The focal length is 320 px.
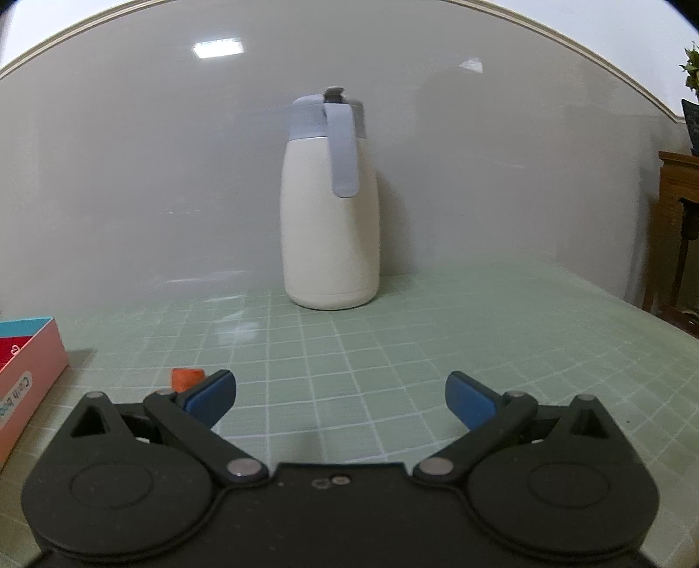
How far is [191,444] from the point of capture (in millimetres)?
62

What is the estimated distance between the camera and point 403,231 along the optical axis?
51.8cm

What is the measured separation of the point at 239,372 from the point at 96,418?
0.703 feet

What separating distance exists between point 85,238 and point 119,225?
7.9 cm

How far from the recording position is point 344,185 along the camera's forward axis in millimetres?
306

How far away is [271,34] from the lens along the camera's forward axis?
37.8 centimetres

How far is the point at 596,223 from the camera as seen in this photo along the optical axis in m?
0.587

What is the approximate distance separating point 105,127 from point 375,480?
0.602 meters

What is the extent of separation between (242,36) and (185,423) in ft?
1.788

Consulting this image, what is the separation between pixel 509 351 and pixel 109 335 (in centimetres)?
47.0

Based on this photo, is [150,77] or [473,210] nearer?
[150,77]

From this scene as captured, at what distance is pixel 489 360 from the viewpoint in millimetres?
283

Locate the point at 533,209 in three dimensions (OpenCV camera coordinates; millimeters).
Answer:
(378, -173, 545)

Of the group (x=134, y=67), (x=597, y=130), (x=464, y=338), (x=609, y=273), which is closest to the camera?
(x=464, y=338)

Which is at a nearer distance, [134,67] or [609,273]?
[134,67]

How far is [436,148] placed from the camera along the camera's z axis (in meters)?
0.480

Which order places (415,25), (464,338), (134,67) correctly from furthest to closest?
(415,25) > (134,67) > (464,338)

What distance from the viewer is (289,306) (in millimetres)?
420

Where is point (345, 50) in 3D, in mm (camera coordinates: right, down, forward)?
(6, -387, 405)

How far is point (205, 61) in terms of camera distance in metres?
0.376

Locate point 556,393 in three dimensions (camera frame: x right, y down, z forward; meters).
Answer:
(0.183, 0.082, 0.223)

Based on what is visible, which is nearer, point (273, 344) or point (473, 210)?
point (273, 344)

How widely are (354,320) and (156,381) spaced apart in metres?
0.226
